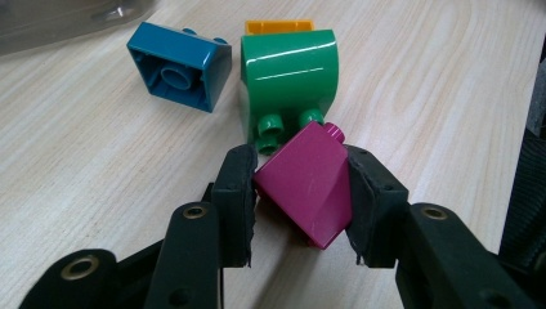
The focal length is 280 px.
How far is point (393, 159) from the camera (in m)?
0.134
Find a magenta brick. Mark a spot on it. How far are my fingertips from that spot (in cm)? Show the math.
Where the fingertips would meet: at (296, 173), depth: about 11.4 cm
Magenta brick: at (301, 178), depth: about 8.4 cm
Forward = object depth - fingertip depth = 8.4 - 11.4 = -3.0 cm
Right of the fingertips: about -0.1 cm
Down from the fingertips: about 0.0 cm
Straight-line distance = sqrt(forward^2 + right^2 + down^2) = sqrt((-3.0)^2 + (-0.1)^2 + 0.0^2) = 3.0 cm
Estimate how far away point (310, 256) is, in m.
0.112
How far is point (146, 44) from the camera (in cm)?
10.6
